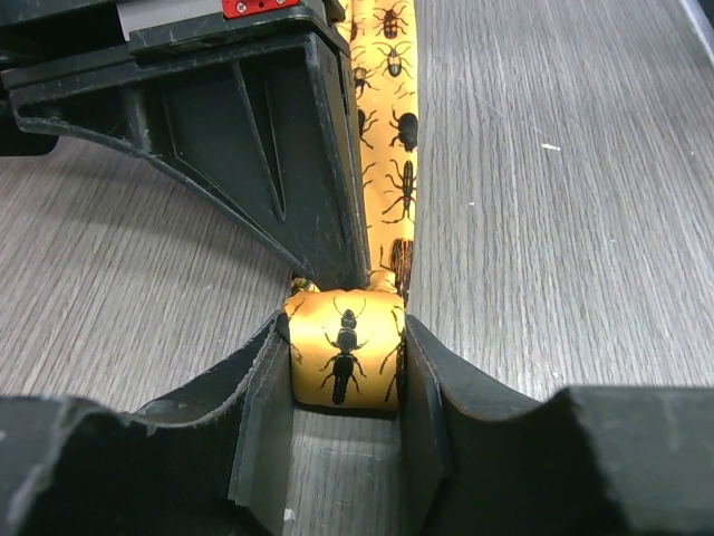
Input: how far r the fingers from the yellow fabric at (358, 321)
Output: 27 millimetres in a straight line.
